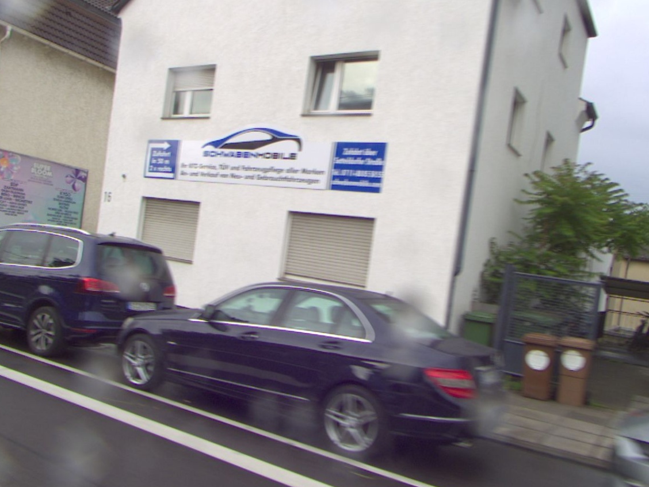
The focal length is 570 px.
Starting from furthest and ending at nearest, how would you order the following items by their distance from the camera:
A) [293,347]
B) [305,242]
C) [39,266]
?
[305,242] > [39,266] > [293,347]

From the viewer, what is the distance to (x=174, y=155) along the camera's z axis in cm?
1319

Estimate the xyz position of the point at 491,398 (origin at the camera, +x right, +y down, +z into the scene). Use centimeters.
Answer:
(145, 129, 490)

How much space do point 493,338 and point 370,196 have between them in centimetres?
324

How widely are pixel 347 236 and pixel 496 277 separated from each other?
127 inches

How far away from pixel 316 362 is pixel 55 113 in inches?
740

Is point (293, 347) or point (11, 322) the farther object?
point (11, 322)

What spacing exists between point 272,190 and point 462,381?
7.62 m

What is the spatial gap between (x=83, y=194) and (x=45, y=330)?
15.4 metres

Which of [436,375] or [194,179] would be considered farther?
[194,179]

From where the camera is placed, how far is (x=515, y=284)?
30.4 feet

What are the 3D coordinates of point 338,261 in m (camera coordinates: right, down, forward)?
(0.25, 0.33, 10.82)

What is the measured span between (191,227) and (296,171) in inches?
122

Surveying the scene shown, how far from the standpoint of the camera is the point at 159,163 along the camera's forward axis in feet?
44.2

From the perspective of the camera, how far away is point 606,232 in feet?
40.2

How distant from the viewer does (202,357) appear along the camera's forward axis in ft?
19.2

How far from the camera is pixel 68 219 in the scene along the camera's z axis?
829 inches

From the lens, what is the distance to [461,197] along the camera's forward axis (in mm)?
9557

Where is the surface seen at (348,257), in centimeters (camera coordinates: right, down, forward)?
(45, 25, 1070)

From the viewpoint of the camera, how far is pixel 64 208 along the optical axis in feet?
68.5

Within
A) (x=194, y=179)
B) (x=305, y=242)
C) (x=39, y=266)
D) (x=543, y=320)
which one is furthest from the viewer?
(x=194, y=179)

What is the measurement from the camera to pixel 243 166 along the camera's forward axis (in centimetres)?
1210

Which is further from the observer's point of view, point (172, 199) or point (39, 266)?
point (172, 199)
